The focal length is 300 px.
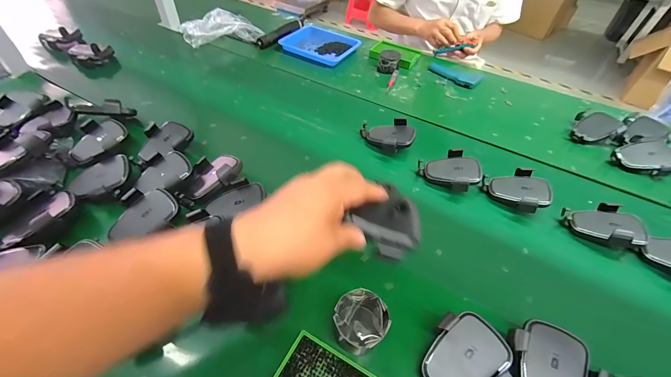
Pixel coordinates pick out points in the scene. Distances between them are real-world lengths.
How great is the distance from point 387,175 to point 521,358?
1.166 feet

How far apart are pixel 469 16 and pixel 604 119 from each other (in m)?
0.605

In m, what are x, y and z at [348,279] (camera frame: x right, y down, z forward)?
(0.021, 0.148, 0.481)

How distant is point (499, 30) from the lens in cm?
113.9

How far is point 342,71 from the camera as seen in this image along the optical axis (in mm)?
878

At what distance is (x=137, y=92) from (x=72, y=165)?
48.6 cm

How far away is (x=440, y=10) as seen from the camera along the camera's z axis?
1037mm

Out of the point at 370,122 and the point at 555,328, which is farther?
the point at 370,122

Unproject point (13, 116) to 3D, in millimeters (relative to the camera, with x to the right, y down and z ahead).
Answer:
(-666, -148, 612)

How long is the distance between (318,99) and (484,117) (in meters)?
0.422

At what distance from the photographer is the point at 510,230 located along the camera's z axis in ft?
1.740

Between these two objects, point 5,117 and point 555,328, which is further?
point 5,117

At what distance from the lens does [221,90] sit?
2.588 ft

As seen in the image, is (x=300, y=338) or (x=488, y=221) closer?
(x=300, y=338)

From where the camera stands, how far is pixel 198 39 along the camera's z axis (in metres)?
0.929

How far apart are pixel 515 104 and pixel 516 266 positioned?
51.6 centimetres

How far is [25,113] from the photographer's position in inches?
23.92

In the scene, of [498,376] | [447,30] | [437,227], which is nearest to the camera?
[498,376]

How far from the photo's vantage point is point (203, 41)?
96.1 centimetres

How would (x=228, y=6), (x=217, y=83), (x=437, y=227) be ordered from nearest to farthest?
(x=437, y=227)
(x=217, y=83)
(x=228, y=6)

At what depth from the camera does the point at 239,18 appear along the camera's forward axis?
1.027 metres

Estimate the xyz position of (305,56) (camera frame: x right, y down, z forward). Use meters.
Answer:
(-0.096, -0.419, 0.939)

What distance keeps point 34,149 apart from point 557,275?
0.861 metres
